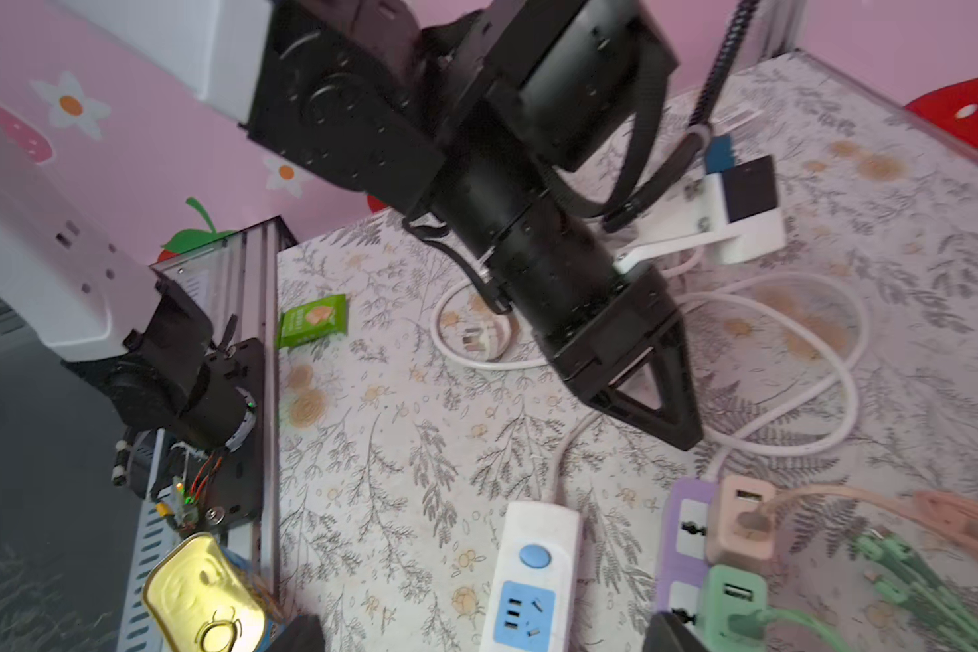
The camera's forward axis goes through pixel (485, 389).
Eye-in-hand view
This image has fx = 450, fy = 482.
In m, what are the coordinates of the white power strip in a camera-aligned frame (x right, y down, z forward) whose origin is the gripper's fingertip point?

(0.028, 0.084, 0.181)

